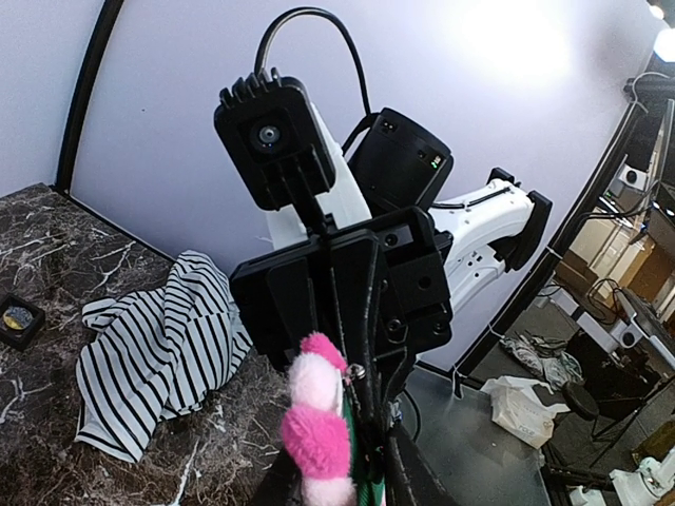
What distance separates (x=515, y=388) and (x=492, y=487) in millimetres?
711

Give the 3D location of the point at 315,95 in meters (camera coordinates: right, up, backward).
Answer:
(-0.030, 0.264, -0.577)

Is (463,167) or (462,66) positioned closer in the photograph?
(462,66)

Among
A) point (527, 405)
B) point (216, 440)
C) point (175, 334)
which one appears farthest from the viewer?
point (527, 405)

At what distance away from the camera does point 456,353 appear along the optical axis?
740mm

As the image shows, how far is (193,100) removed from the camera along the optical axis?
601mm

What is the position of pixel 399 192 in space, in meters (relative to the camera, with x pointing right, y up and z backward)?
(0.042, 0.038, -0.230)

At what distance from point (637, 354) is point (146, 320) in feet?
14.721

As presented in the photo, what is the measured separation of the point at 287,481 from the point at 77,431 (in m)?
0.391

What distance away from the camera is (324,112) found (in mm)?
586

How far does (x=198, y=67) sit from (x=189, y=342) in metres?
0.481

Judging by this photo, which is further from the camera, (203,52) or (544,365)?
(544,365)

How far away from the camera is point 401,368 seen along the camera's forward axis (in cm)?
14.6

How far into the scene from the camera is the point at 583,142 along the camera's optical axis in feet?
1.784

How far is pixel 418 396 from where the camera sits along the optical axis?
0.645m

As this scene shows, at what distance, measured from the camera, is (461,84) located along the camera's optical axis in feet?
1.778

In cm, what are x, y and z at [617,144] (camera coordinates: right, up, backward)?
(54.1, 20.2, -52.1)

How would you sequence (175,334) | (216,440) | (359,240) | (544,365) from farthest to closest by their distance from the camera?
(544,365), (175,334), (216,440), (359,240)

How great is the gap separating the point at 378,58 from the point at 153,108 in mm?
435

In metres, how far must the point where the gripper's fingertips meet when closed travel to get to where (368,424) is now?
0.009

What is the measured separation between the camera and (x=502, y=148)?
571 millimetres

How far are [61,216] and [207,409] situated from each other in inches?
18.92

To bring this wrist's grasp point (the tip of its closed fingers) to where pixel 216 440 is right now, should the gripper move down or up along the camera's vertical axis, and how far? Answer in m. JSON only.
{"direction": "down", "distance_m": 0.182}

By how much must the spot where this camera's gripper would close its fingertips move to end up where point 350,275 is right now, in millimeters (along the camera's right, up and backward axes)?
(4, 45, -45)

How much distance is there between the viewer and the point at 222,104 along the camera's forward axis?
4.74 inches

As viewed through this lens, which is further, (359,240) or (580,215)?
(580,215)

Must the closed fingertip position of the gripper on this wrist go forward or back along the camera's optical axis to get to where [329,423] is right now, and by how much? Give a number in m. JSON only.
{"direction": "back", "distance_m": 0.018}
